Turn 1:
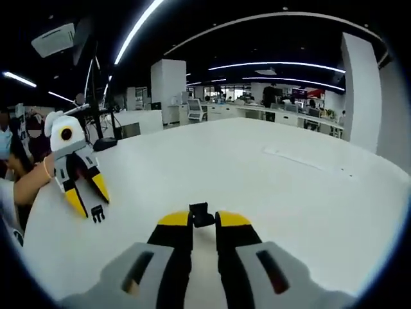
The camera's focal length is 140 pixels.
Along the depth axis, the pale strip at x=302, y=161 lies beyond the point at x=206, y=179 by five centimetres.
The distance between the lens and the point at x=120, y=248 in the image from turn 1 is nine centimetres.
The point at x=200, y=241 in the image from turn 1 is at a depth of twelve centimetres.
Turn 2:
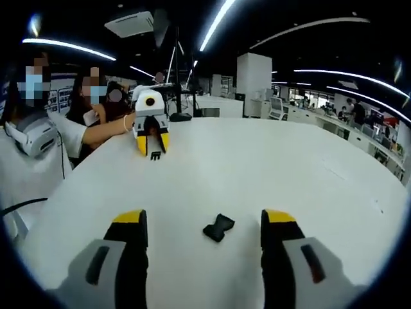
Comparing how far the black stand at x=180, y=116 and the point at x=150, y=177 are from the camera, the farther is the black stand at x=180, y=116.
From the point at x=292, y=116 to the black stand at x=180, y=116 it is two hundred seventy-seven centimetres.
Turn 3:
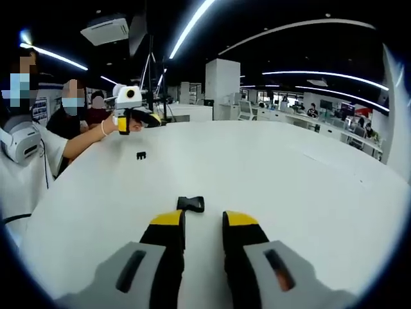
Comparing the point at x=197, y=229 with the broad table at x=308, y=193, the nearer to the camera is the point at x=197, y=229.
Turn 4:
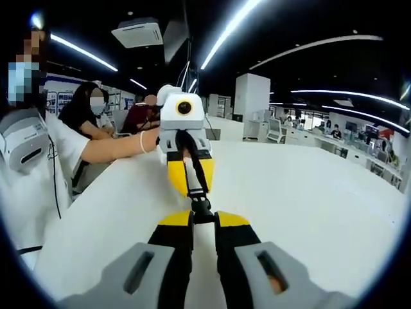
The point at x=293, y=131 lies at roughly two hundred forty-eight centimetres from the camera.
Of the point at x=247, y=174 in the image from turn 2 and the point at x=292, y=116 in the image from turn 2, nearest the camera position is the point at x=247, y=174 in the image from turn 2.
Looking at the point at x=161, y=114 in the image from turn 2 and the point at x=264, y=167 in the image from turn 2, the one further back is the point at x=161, y=114 in the image from turn 2.
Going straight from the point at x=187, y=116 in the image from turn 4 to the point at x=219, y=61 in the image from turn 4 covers four hundred seventy-nine centimetres.
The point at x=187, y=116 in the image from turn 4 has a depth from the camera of twenty-three centimetres.
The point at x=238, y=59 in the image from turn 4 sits three hundred forty-one centimetres from the camera.
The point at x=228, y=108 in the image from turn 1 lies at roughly two hundred sixty-five centimetres from the camera.
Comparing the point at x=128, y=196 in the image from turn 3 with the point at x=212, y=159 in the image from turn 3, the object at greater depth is the point at x=212, y=159 in the image from turn 3.
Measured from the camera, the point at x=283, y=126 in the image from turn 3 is seventy-two centimetres away.
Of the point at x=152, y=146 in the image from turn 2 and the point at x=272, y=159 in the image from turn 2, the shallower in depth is the point at x=272, y=159 in the image from turn 2.
